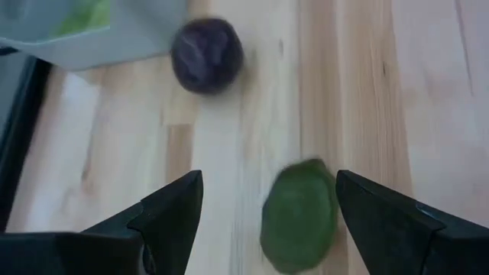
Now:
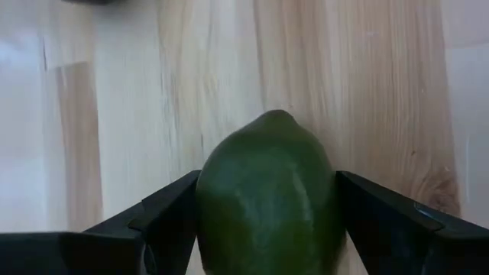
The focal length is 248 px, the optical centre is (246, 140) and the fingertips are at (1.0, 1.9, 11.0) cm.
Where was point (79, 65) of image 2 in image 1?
[184, 125]
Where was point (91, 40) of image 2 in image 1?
[196, 112]
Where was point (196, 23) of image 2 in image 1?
[264, 111]
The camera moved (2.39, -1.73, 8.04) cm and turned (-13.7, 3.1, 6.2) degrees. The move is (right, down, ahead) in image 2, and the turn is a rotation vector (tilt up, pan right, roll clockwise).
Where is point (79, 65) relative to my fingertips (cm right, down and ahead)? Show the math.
In image 1: (184, 125)
Lens distortion: small
Corrected for the turn = (184, 125) rotated by (13.7, -3.1, -6.2) degrees = (162, 71)
Disparity in x = 162 - 79 = 83 px
Pixels from centre = 162 - 246 = -84 px
Depth = (focal length * move right - pixels from centre * move ahead) / disparity = (248 * 2.39 - (-84) * 8.04) / 83 = (592.72 - (-675.36)) / 83 = 1268.08 / 83 = 15.3 cm
Right of the camera = (x - centre x) * depth / focal length = (79 - 246) * 15.3 / 248 = -10.3 cm
Down from the camera = (y - centre y) * depth / focal length = (65 - 140) * 15.3 / 248 = -4.6 cm
Offset = (right, down, depth) - fingertips = (-10.3, -4.6, 15.3) - (1.0, 1.9, 11.0) = (-11.3, -6.5, 4.3) cm
Between the fingers? no
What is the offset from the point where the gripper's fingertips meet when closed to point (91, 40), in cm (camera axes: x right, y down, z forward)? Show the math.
In image 1: (196, 112)
Lens distortion: small
Corrected for the turn = (196, 112) rotated by (13.7, -3.1, -6.2) degrees = (172, 55)
Disparity in x = 172 - 91 = 81 px
Pixels from centre = 172 - 246 = -74 px
Depth = (focal length * move right - pixels from centre * move ahead) / disparity = (248 * 2.39 - (-74) * 8.04) / 81 = (592.72 - (-594.96)) / 81 = 1187.68 / 81 = 14.7 cm
Right of the camera = (x - centre x) * depth / focal length = (91 - 246) * 14.7 / 248 = -9.2 cm
Down from the camera = (y - centre y) * depth / focal length = (40 - 140) * 14.7 / 248 = -5.9 cm
Offset = (right, down, depth) - fingertips = (-9.2, -5.9, 14.7) - (1.0, 1.9, 11.0) = (-10.2, -7.8, 3.7) cm
Between the fingers? no
